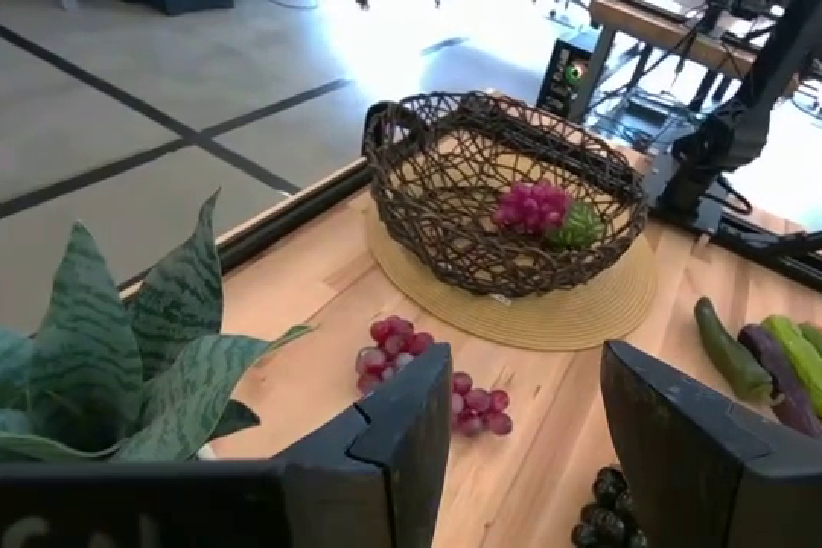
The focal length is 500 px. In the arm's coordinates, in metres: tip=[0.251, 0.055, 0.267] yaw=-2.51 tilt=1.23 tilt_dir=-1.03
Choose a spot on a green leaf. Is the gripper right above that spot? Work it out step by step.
Green leaf: pixel (177, 305)
Going straight down, the gripper lands: below the picture
Error right in the picture ~ -0.128 m
Error up in the picture ~ 0.092 m
Picture right, in the arm's axes = (cos(yaw), sin(yaw)) = (cos(-2.51), sin(-2.51)) = (-0.807, -0.590)
Picture up, in the arm's axes = (-sin(yaw), cos(yaw)) = (0.590, -0.807)
Move = error right * picture right + error up * picture up = -0.128 * (-0.807, -0.590) + 0.092 * (0.590, -0.807) = (0.158, 0.001) m
New position = tip + move = (0.251, 0.055) + (0.158, 0.001) = (0.409, 0.056) m
Distance to move = sqrt(0.158**2 + 0.001**2) = 0.158 m
Lined up (within 0.02 m)? 0.158 >= 0.02, so no
